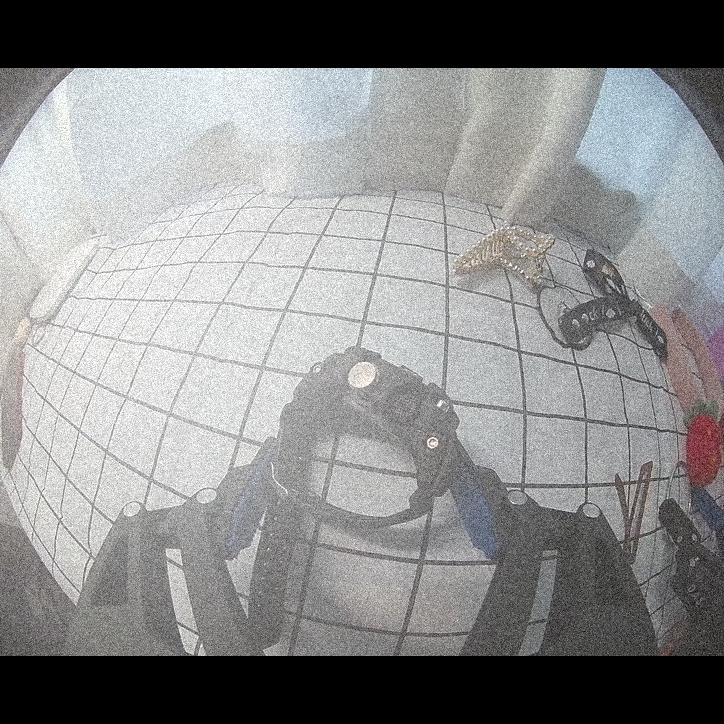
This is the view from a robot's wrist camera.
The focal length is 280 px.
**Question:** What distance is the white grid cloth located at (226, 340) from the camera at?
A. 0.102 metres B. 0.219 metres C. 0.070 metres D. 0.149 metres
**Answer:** D

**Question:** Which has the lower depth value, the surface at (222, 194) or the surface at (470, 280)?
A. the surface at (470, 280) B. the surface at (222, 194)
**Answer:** A

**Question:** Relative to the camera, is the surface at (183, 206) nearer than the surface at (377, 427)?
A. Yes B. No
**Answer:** B

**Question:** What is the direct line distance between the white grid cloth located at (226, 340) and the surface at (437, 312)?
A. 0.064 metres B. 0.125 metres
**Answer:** B

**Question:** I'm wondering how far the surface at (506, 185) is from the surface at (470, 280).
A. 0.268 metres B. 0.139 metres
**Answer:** B

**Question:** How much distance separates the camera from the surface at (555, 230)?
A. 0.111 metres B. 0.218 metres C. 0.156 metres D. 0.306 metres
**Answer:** B

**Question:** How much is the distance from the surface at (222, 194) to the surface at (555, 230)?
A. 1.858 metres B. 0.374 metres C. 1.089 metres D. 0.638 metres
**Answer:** B

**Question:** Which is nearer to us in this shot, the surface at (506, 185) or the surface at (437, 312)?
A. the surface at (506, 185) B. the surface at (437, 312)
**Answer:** B

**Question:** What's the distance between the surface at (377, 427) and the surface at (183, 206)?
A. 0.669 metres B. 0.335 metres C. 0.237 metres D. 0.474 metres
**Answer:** B

